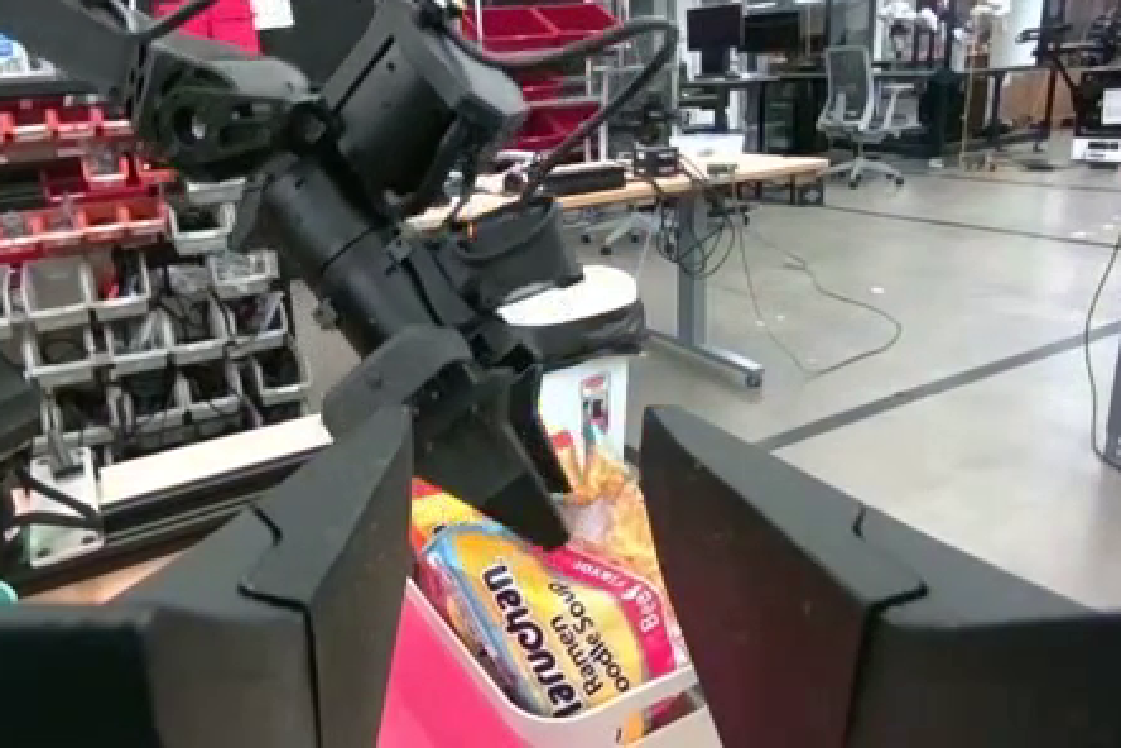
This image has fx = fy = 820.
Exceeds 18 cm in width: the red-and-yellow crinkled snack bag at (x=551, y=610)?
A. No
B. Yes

A

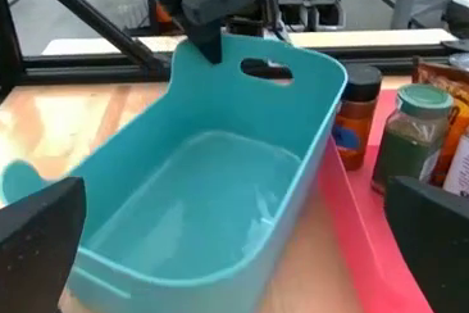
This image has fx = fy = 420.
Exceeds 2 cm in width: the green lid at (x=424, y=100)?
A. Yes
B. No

A

